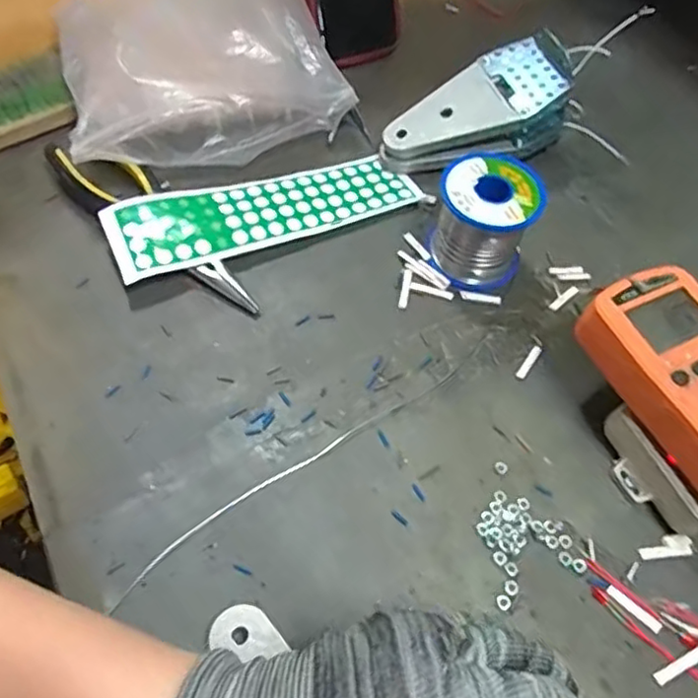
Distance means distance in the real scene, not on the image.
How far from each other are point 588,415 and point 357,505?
152mm

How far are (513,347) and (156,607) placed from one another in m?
0.257

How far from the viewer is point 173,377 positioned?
1.296 feet

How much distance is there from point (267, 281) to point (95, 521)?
183mm

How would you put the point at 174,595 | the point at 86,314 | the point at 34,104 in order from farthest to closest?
the point at 34,104 > the point at 86,314 > the point at 174,595

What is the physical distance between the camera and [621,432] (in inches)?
14.15

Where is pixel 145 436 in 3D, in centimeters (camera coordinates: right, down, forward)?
(-11.7, 5.0, 37.0)

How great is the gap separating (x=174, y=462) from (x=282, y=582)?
9.0 centimetres

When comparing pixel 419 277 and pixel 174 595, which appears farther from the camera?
pixel 419 277

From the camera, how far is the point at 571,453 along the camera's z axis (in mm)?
377

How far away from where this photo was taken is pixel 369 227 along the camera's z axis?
463mm

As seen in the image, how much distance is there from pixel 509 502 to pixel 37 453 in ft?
0.861

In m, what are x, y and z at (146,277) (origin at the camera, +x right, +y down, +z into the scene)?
(-0.130, -0.046, 0.414)

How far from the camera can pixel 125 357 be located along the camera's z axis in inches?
15.68

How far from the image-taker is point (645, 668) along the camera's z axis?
12.56 inches

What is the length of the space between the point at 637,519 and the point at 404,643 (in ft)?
0.681

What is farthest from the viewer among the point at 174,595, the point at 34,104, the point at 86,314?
the point at 34,104

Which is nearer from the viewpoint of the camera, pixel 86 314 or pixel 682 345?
pixel 682 345

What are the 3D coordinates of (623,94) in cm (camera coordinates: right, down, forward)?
(24.6, -22.8, 57.6)

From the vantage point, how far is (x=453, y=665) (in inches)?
7.70

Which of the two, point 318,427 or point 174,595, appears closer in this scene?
point 174,595

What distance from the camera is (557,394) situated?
1.302ft

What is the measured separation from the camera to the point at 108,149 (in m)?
0.424
